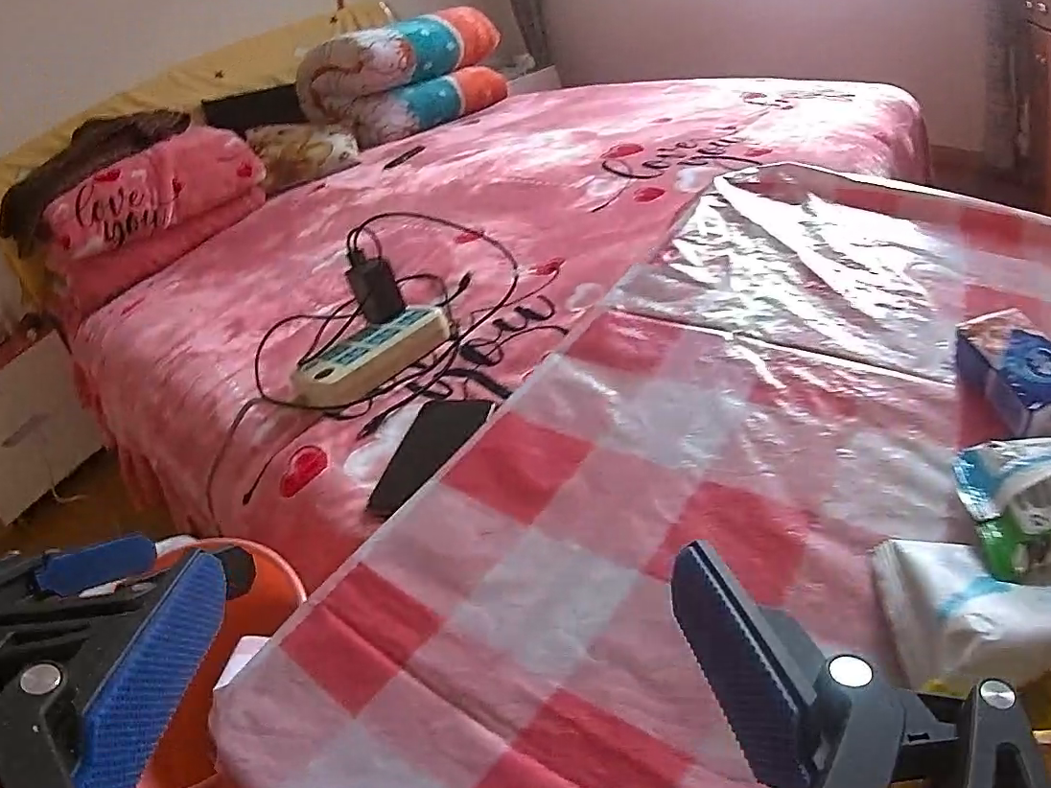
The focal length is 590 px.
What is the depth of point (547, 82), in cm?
251.2
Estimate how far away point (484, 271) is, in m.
0.740
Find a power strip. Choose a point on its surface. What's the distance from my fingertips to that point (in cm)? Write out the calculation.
Where the fingertips would meet: pixel (458, 554), depth ~ 12.9 cm
Power strip: pixel (350, 368), depth ~ 57.1 cm
Ahead = object depth - fingertip depth = 57.1 - 12.9 = 44.2 cm
Right of the fingertips ~ -10.1 cm
Down from the fingertips ~ -5.9 cm
Distance = sqrt(ahead**2 + right**2 + down**2) = sqrt(44.2**2 + (-10.1)**2 + (-5.9)**2) = 45.7 cm
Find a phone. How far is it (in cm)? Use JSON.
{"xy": [446, 425], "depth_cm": 48.3}
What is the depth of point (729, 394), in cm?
27.5
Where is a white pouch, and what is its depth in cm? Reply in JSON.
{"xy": [925, 585], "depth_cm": 14.0}
